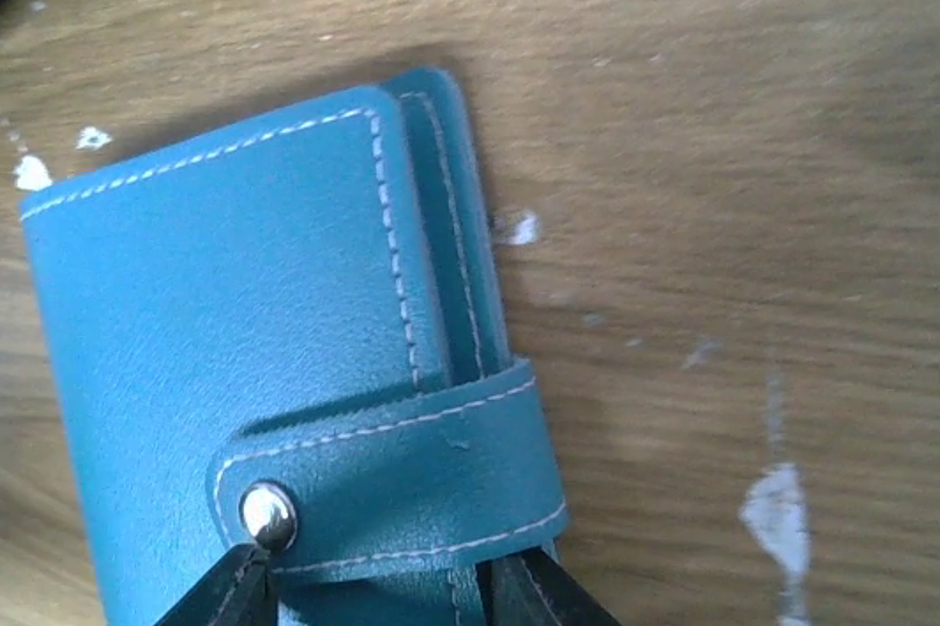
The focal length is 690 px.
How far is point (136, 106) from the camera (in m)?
0.124
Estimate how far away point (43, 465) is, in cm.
14.9
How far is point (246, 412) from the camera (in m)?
0.096
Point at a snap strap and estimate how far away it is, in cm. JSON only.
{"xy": [442, 478], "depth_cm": 8.3}
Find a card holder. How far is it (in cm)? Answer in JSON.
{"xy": [269, 296], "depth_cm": 9.2}
